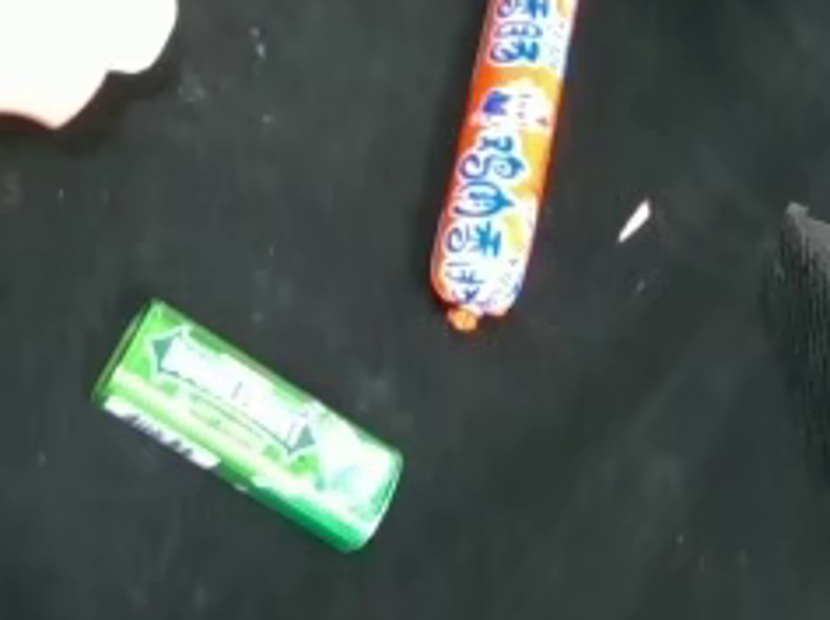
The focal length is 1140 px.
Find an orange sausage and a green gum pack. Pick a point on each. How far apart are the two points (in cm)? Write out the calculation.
Orange sausage: pixel (509, 99), depth ~ 35.2 cm
Green gum pack: pixel (250, 422), depth ~ 29.0 cm
Difference in the image plane ~ 12.4 cm
Depth difference = 35.2 - 29.0 = 6.2 cm
Straight-line distance = sqrt(difference in the image plane**2 + depth difference**2) = sqrt(12.4**2 + 6.2**2) = 13.9 cm
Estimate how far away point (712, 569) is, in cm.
35.9
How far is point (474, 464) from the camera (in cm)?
33.3
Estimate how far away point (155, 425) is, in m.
0.287
